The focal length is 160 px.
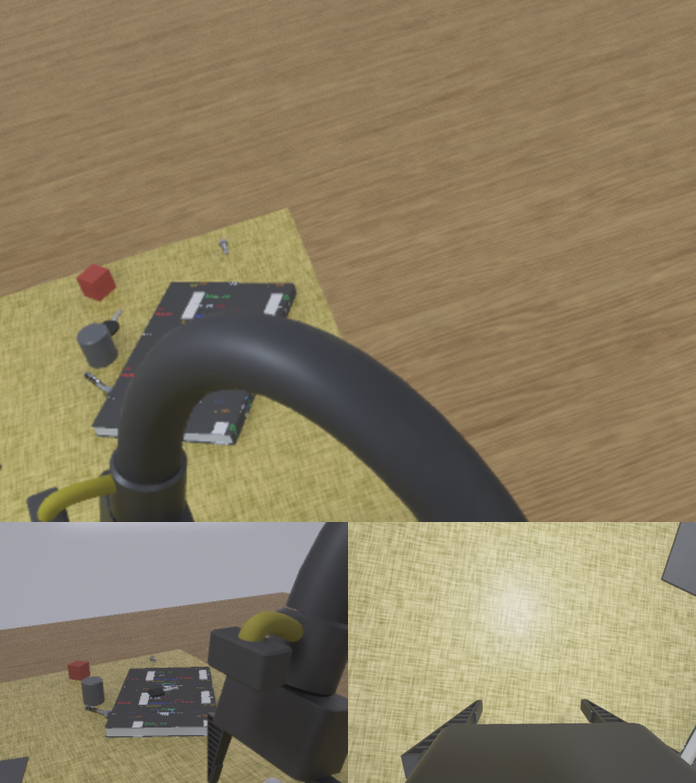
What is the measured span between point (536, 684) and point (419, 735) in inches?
5.61

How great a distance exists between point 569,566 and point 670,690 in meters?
0.208

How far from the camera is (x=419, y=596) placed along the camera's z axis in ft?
0.597

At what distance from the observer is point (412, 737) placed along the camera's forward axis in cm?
16.8

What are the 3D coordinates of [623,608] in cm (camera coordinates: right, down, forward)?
(13.3, -5.8, 20.9)

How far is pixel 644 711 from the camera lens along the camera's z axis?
20.0 centimetres

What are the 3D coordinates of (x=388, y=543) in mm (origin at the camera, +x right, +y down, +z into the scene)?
(-156, -128, 184)

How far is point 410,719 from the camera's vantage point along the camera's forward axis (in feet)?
0.555

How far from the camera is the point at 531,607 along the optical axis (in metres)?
0.196

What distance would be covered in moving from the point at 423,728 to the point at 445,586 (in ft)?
0.541

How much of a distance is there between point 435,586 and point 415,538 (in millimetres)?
62

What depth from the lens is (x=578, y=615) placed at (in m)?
0.201

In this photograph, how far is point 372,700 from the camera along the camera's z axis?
0.167 metres

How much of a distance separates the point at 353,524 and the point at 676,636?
1.393 ft

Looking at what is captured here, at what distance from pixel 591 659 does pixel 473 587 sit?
6.75 inches

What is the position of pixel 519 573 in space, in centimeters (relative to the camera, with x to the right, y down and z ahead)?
(-0.4, -9.9, 19.8)

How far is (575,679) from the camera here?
0.194 metres

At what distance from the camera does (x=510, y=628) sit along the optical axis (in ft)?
0.625
